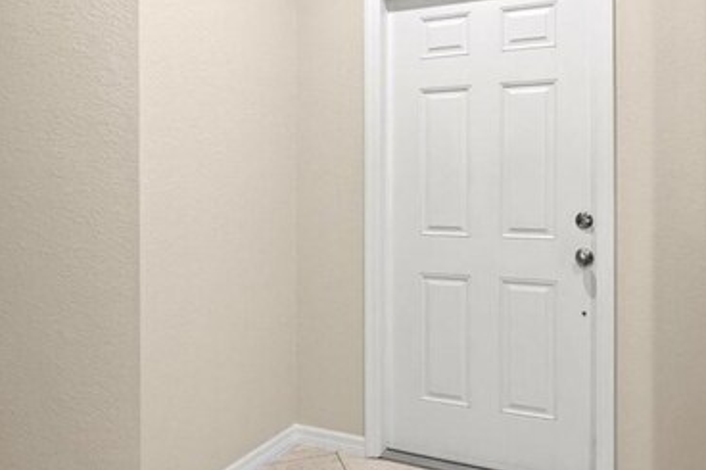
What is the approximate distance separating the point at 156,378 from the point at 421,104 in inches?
56.0

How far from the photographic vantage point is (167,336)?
2027mm

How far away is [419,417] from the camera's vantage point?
2.45 meters

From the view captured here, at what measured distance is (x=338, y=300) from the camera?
2556 millimetres

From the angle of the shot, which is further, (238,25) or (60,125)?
(238,25)

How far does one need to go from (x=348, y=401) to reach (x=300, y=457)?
30 cm

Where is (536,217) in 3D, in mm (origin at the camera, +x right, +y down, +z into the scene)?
(726, -70, 2133)

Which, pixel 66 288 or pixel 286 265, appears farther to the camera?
pixel 286 265

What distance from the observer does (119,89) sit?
185 cm

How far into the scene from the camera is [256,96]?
237cm

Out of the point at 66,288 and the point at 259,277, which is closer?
the point at 66,288

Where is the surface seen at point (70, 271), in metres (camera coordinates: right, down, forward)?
(-0.86, 0.10, 1.89)

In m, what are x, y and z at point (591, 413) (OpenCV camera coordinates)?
(0.91, 0.67, 2.08)

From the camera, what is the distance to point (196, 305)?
7.03ft

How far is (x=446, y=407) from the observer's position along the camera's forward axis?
7.83 ft

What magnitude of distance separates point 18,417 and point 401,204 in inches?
58.6

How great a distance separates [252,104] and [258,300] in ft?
2.66

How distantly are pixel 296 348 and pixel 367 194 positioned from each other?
0.80 metres

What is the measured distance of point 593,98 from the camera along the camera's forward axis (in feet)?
6.41

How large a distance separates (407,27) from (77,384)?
178 cm

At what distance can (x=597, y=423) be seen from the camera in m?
2.02
